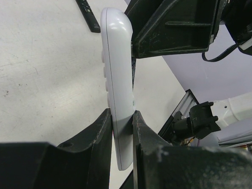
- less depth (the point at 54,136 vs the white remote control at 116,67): the white remote control at 116,67
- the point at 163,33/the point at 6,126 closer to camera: the point at 163,33
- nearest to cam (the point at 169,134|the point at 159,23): the point at 159,23
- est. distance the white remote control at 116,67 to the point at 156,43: 5.3 centimeters
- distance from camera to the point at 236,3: 20.0 centimeters
